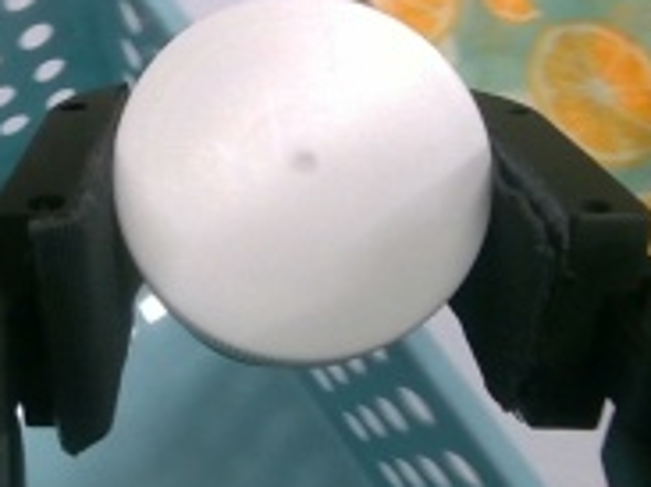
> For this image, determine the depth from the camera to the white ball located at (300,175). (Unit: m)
0.088
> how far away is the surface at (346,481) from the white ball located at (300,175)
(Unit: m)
0.146
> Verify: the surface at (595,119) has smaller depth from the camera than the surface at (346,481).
No.
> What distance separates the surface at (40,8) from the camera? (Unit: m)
0.176
